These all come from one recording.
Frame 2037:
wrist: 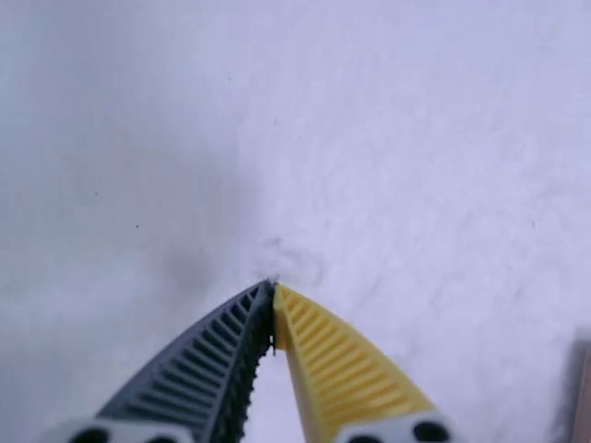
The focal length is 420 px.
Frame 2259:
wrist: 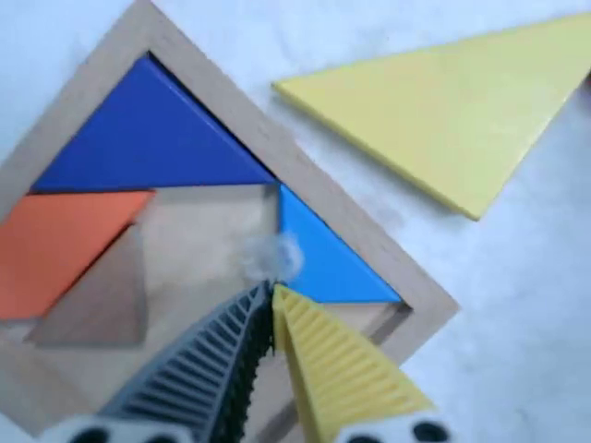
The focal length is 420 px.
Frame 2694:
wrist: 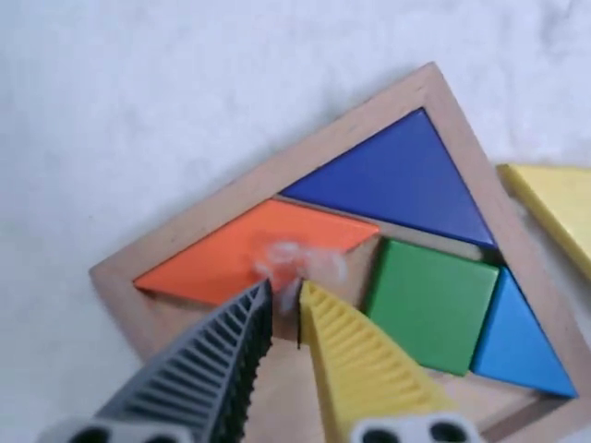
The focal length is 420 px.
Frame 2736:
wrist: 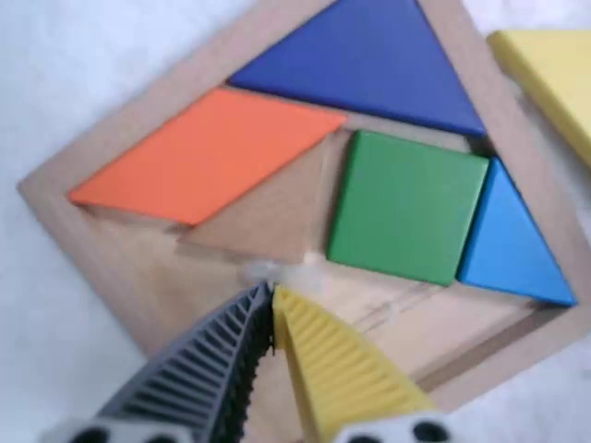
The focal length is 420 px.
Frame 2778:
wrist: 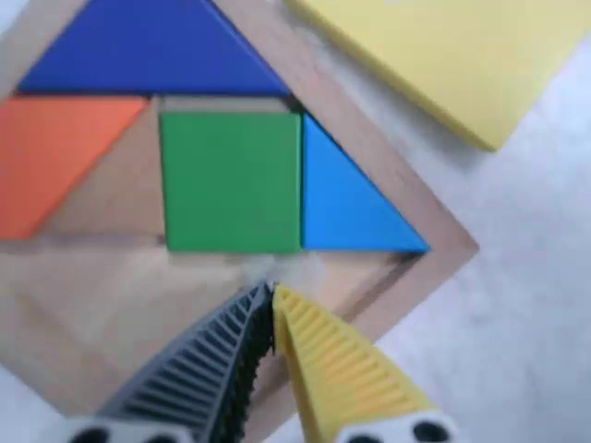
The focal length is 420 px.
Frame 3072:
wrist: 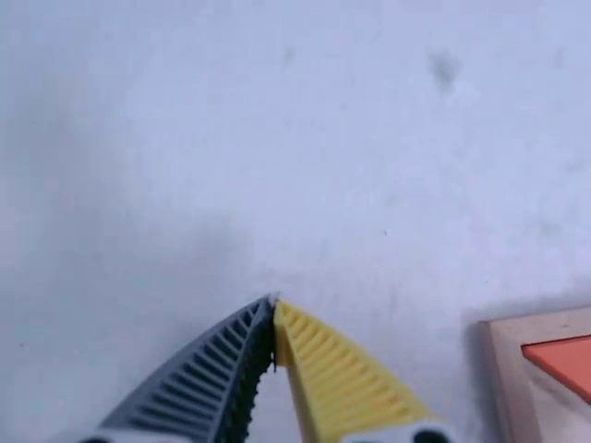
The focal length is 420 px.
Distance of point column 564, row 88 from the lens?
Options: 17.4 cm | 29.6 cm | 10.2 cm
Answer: 17.4 cm
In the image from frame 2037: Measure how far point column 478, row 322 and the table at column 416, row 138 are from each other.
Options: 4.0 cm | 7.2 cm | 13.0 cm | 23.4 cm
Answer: 7.2 cm
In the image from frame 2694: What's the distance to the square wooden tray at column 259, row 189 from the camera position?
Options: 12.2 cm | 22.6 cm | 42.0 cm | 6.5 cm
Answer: 12.2 cm
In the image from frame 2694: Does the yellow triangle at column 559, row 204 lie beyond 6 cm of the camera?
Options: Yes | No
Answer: Yes
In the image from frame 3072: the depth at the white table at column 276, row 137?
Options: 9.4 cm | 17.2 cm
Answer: 17.2 cm
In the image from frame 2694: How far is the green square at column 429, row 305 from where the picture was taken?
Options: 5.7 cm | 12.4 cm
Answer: 12.4 cm
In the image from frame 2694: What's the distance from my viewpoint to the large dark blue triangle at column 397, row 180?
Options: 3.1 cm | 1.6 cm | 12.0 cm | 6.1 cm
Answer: 12.0 cm
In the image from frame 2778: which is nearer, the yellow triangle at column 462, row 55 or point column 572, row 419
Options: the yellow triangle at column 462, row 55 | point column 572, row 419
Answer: the yellow triangle at column 462, row 55
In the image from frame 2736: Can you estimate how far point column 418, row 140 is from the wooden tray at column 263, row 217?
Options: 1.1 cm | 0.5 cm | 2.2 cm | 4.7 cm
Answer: 4.7 cm
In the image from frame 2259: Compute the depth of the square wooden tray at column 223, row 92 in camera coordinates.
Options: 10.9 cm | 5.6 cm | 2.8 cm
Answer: 10.9 cm
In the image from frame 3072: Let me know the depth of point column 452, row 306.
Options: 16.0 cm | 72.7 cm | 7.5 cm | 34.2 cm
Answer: 16.0 cm
